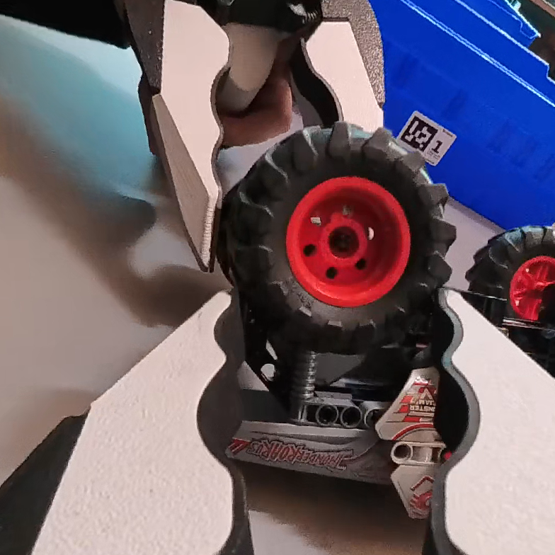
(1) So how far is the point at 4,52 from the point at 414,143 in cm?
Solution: 28.7 centimeters.
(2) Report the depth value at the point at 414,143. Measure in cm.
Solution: 46.7 centimeters.
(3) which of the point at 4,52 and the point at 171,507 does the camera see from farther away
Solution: The point at 4,52.
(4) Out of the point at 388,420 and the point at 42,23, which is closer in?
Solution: The point at 388,420.
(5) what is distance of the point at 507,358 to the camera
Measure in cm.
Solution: 10.0 centimeters.
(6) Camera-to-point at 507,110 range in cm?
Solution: 43.1 centimeters.
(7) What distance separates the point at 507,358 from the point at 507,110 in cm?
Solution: 38.3 centimeters.
